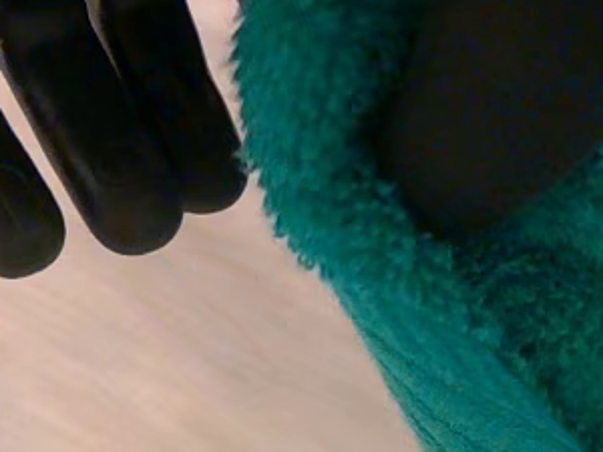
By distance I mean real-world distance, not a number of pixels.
Can you measure point [382, 440] to point [320, 362]?
Answer: 6.9 cm.
Can you measure point [73, 304] to point [199, 254]?
Answer: 9.7 cm.
How far off is point [113, 396] from point [113, 404]?
Answer: 0.5 cm.
What's the range from the camera to point [113, 404]?
Answer: 51.1 cm.
What is the depth value of point [115, 422]?
Answer: 50.7 cm.
I want to know how far point [199, 254] is from the camera.
Answer: 56.3 cm.
